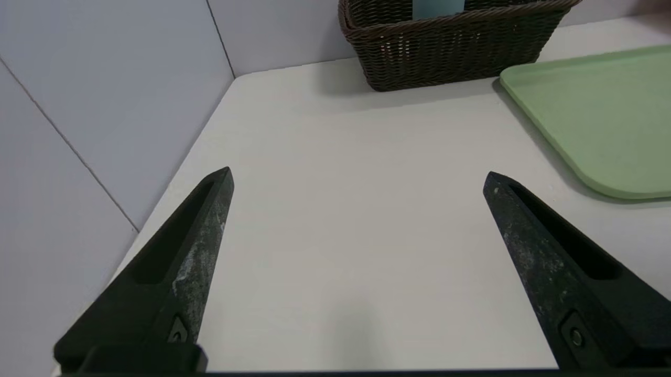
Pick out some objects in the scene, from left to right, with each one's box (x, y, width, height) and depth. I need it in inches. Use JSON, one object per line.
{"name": "brown wicker basket", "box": [339, 0, 242, 91], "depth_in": 17.1}
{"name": "green tray", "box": [501, 46, 170, 153], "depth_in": 14.0}

